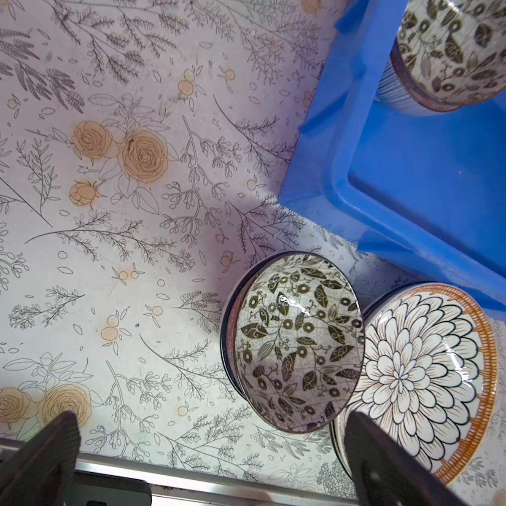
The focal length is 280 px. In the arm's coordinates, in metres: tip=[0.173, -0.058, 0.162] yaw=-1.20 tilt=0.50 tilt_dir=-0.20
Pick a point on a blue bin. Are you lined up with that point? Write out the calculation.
Blue bin: at (485, 194)
Where the gripper would land: (159, 319)
Gap right in the image ≈ 0.380 m
Gap up in the image ≈ 0.117 m
Image right, in the arm's axes = (cos(yaw), sin(yaw)) = (cos(-1.20), sin(-1.20)) = (0.362, -0.932)
Image up, in the arm's axes = (-sin(yaw), cos(yaw)) = (0.932, 0.362)
Move = gap right × image right + gap up × image up = 0.380 × (0.362, -0.932) + 0.117 × (0.932, 0.362) = (0.247, -0.312) m
New position = tip + move = (0.173, -0.058) + (0.247, -0.312) = (0.420, -0.370) m
Length of the move = √(0.247² + (-0.312)²) = 0.398 m
Lined up (within 0.02 m)? 0.398 ≥ 0.02, so no
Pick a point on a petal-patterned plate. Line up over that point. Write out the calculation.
Petal-patterned plate: at (426, 385)
Where the gripper would land: (159, 319)
Gap right in the image ≈ 0.292 m
Gap up in the image ≈ -0.086 m
Image right, in the arm's axes = (cos(yaw), sin(yaw)) = (cos(-1.20), sin(-1.20)) = (0.362, -0.932)
Image up, in the arm's axes = (-sin(yaw), cos(yaw)) = (0.932, 0.362)
Move = gap right × image right + gap up × image up = 0.292 × (0.362, -0.932) + (-0.086) × (0.932, 0.362) = (0.026, -0.303) m
New position = tip + move = (0.173, -0.058) + (0.026, -0.303) = (0.199, -0.361) m
Length of the move = √(0.026² + (-0.303)²) = 0.304 m
Already lined up (within 0.02 m)? 0.304 ≥ 0.02, so no
